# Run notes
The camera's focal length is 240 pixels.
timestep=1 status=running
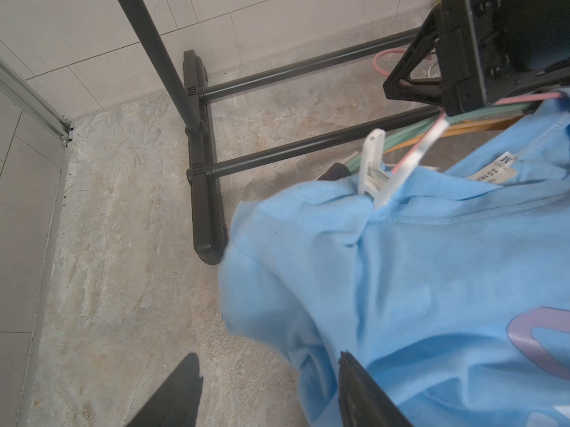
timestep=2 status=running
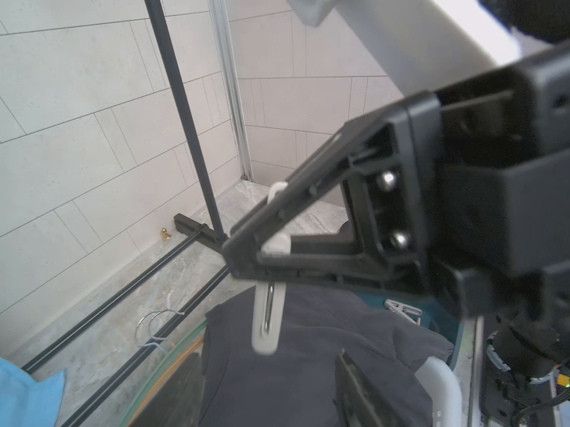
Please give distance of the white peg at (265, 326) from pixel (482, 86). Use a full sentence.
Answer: The Euclidean distance from the white peg at (265, 326) to pixel (482, 86) measures 119 millimetres.
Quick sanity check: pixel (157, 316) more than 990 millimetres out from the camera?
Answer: No
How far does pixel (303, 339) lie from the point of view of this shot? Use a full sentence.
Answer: The scene depth at pixel (303, 339) is 281 millimetres.
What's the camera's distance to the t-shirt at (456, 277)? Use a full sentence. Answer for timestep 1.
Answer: Seen from the camera, the t-shirt at (456, 277) lies at a depth of 158 millimetres.
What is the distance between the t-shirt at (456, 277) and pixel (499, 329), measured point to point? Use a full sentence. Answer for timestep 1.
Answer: A straight line from the t-shirt at (456, 277) to pixel (499, 329) would be 37 millimetres long.
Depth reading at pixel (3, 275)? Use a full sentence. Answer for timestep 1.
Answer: The camera is separated from pixel (3, 275) by 296 millimetres.
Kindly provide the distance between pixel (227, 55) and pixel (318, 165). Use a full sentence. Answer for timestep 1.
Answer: The real-world distance between pixel (227, 55) and pixel (318, 165) is approximately 303 millimetres.
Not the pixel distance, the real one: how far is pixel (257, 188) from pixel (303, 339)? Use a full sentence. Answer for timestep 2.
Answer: Pixel (303, 339) lies at a distance from pixel (257, 188) of about 583 millimetres.
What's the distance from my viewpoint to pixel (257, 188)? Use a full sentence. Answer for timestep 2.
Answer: Pixel (257, 188) sits 810 millimetres from the camera.
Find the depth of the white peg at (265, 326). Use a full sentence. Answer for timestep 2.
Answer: Looking through the camera, the white peg at (265, 326) is about 121 millimetres away.
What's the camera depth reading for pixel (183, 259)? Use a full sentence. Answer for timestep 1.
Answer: In camera coordinates, pixel (183, 259) has a depth of 305 millimetres.
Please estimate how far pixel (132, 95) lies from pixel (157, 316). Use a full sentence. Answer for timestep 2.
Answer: Going straight from pixel (132, 95) to pixel (157, 316) covers 458 millimetres.
